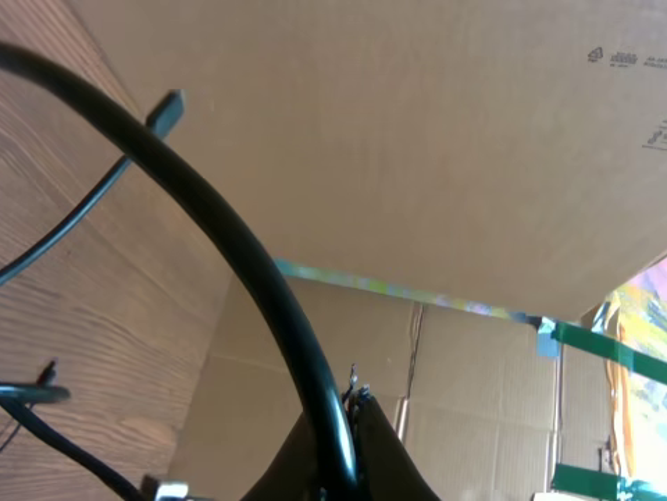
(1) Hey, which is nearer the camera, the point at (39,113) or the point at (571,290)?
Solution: the point at (39,113)
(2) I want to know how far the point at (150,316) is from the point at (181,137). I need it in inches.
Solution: 11.4 inches
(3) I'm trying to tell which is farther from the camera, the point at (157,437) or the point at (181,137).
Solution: the point at (157,437)
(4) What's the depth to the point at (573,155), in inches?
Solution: 19.5 inches
